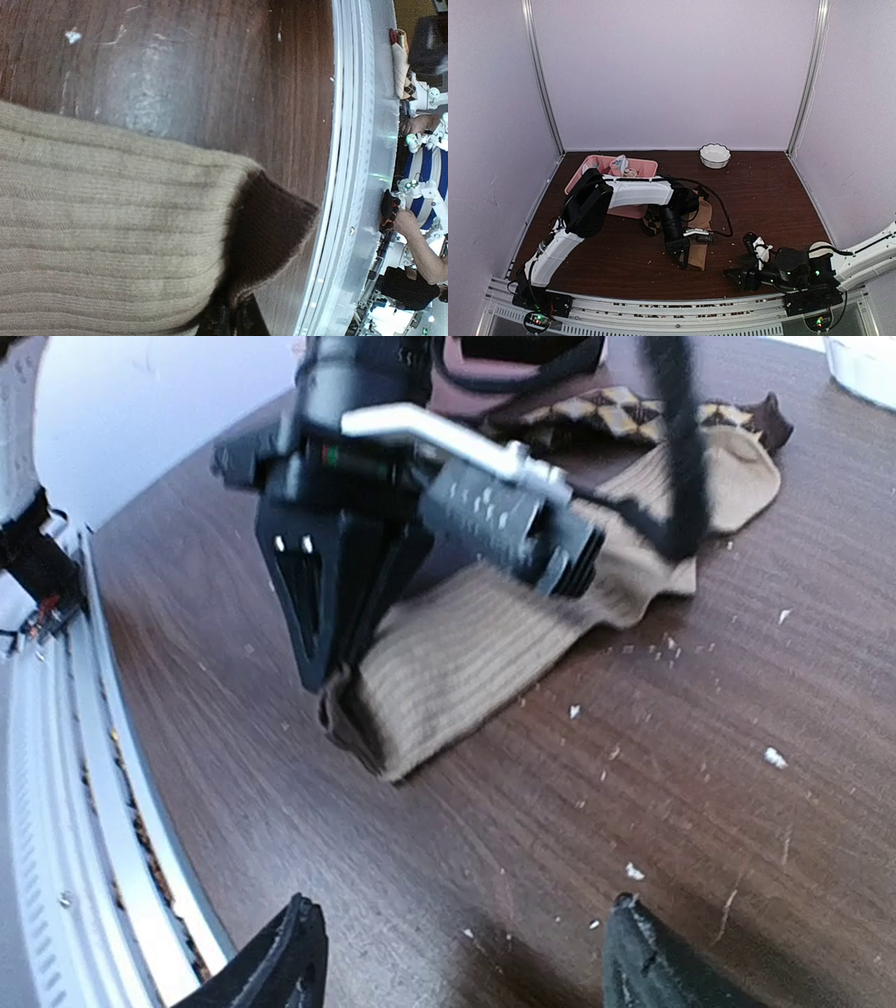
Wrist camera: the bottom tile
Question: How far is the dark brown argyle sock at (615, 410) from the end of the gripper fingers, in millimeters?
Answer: 308 mm

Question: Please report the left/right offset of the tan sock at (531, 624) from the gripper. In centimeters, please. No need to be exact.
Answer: right by 3 cm

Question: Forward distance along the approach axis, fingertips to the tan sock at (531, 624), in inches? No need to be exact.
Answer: 5 in

